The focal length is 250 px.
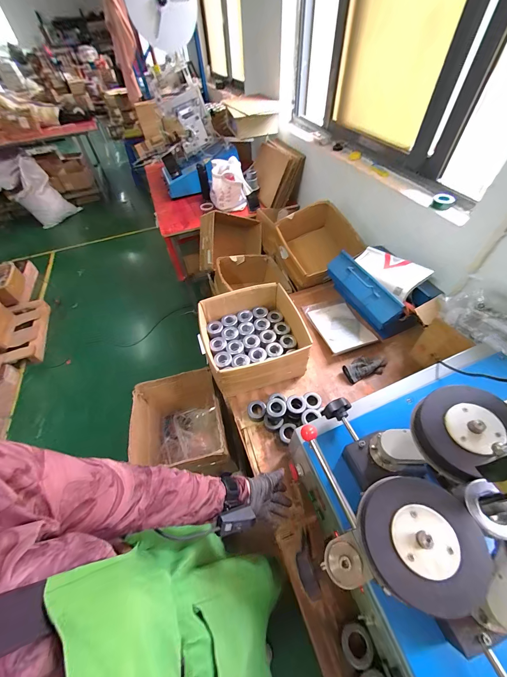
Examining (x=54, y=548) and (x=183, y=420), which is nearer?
(x=54, y=548)

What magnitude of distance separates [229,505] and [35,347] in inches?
76.92

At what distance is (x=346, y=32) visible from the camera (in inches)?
39.78

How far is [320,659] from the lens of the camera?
1.724 feet

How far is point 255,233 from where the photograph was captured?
4.845ft

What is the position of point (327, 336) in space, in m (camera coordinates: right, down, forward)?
(0.288, -0.009, 0.991)

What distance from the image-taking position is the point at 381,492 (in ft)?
1.135

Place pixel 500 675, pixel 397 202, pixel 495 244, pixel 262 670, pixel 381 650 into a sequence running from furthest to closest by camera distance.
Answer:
pixel 397 202
pixel 495 244
pixel 262 670
pixel 381 650
pixel 500 675

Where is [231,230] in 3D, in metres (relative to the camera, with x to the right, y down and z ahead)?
(-0.127, -0.611, 1.450)

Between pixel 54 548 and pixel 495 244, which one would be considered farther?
pixel 495 244

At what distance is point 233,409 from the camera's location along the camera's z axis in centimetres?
86.4

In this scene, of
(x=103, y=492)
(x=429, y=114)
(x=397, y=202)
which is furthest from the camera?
(x=397, y=202)

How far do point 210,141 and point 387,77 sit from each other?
3.444 feet

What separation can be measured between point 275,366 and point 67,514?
605mm

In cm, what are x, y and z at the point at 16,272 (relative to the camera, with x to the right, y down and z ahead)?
(-184.5, -51.0, 198.6)

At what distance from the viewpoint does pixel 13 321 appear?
179.1 cm

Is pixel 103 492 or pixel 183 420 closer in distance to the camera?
pixel 103 492

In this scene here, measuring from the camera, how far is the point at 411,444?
1.481ft

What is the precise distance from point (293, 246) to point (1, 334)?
77.19 inches

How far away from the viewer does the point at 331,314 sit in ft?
3.506

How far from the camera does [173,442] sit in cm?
104.2

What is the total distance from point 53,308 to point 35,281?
37.3cm

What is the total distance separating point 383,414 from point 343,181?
3.669ft
